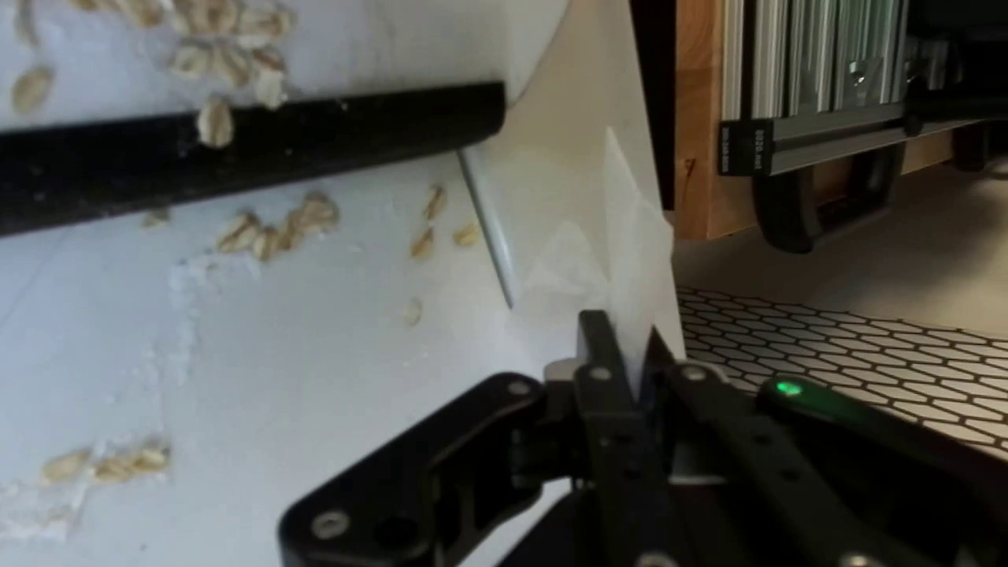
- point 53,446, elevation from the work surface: 0.0 centimetres
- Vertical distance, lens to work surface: 13.5 centimetres
